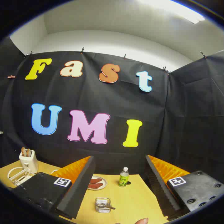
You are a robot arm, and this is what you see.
| the small green-labelled bottle at pixel (123, 177) camera depth | 53.3 cm |
| camera-to-pixel (181, 85) distance | 95.4 cm |
| lens-to-pale plate at pixel (104, 183) distance | 57.1 cm |
| pixel (46, 63) depth from viewpoint | 82.5 cm |
| camera depth of pixel (147, 135) | 92.1 cm |
| depth at pixel (133, 109) | 93.3 cm |
| pixel (139, 55) z-depth | 114.7 cm |
